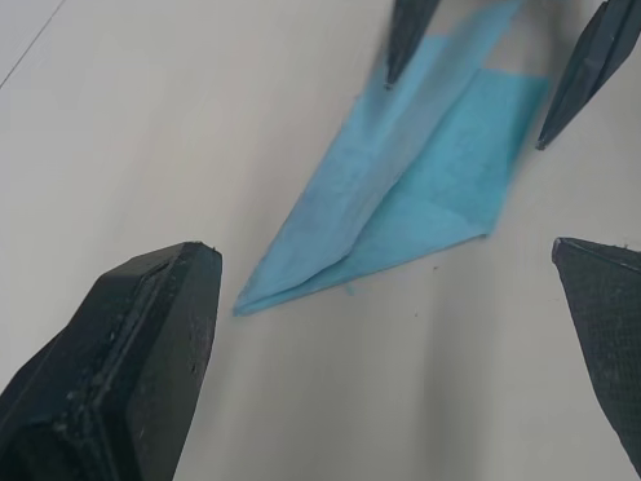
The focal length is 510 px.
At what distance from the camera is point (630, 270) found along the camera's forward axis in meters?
0.07

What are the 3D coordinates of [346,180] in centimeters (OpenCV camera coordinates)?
(1.1, -2.4, 20.1)

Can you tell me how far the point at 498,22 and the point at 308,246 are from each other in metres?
0.14

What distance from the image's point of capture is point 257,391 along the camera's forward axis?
17.4 cm

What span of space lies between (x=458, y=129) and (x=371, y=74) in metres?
0.04

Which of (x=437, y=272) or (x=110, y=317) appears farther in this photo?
(x=437, y=272)

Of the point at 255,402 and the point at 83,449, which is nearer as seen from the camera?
the point at 83,449

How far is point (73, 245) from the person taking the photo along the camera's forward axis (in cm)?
20.3

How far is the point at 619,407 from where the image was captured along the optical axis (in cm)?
7.8

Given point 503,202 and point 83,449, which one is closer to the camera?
point 83,449

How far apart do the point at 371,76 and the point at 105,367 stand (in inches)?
7.30

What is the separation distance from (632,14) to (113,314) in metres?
0.18

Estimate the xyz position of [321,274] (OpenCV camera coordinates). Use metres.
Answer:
(0.000, 0.012, 0.188)

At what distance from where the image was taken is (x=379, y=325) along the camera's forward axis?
179mm

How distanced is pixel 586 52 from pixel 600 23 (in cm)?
1.1

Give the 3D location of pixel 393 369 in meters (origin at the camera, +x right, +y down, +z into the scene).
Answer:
(0.025, 0.043, 0.173)

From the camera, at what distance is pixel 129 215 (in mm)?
205

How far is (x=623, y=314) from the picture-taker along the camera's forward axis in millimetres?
77

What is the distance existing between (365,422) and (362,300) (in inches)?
1.60

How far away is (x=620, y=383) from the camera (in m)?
0.08

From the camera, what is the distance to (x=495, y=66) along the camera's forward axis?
0.22 metres
